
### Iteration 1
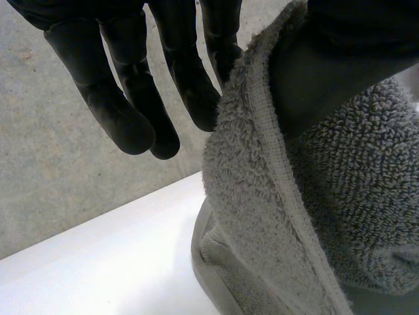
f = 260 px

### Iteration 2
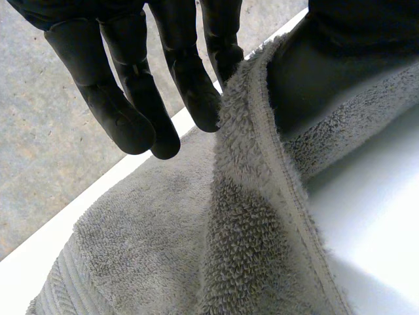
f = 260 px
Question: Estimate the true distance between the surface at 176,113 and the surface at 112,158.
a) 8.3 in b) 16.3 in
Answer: a

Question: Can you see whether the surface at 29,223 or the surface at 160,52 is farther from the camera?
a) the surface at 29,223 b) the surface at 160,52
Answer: b

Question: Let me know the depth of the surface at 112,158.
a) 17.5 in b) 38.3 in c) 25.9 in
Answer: c

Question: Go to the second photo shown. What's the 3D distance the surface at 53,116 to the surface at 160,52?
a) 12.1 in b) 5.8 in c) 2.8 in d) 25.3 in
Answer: a

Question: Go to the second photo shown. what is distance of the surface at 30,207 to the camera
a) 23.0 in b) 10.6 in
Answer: a

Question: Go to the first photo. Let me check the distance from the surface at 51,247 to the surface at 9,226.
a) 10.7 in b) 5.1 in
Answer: b

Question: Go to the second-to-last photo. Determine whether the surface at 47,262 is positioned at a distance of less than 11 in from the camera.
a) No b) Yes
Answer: a

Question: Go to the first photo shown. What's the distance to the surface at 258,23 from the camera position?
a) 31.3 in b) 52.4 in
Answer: a

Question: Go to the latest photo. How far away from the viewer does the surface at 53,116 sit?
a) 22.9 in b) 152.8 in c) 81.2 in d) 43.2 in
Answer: a

